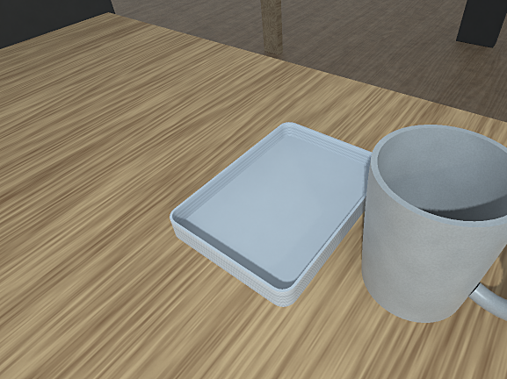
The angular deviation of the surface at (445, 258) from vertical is 2 deg.
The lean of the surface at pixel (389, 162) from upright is 2 deg.
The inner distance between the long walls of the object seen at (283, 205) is 10 cm.
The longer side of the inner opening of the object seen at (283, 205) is 14 cm.
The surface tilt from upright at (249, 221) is 90 deg.
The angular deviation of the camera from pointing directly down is 46 deg.
